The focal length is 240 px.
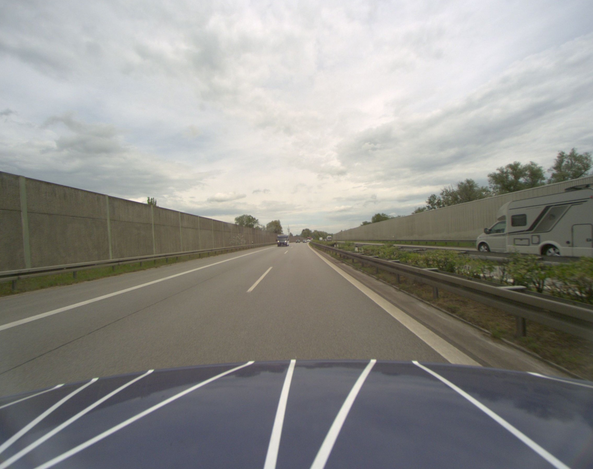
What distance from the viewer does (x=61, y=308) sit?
19.7ft

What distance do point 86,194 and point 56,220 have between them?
2126 millimetres

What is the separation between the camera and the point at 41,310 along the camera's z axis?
5.86m

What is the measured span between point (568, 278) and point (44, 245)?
15.9 meters

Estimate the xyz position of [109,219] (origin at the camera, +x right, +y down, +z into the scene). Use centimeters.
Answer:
(-1064, -84, 1334)

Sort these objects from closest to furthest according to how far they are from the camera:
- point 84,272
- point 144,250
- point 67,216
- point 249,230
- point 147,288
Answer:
point 147,288 < point 84,272 < point 67,216 < point 144,250 < point 249,230

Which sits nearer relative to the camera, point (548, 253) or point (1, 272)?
point (1, 272)

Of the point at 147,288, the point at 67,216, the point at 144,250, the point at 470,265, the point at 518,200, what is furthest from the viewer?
the point at 518,200

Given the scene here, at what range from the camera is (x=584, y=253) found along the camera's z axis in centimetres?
827

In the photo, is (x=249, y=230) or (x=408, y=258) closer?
(x=408, y=258)

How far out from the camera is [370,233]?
60217mm

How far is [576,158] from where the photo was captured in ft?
131

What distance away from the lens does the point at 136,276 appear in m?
11.3

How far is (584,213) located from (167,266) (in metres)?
20.0

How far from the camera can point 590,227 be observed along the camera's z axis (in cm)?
812

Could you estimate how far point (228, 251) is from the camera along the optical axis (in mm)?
30717

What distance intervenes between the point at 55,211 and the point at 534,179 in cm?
7547

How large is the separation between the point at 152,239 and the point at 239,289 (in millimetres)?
12513

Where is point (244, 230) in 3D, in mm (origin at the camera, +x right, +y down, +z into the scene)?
(-9881, -593, 44457)

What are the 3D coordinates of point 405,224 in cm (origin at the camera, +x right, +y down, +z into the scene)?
(1799, -151, 3960)

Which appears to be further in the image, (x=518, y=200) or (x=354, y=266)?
(x=518, y=200)

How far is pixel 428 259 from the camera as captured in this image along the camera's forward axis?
277 inches

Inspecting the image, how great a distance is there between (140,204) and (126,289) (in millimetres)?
9796
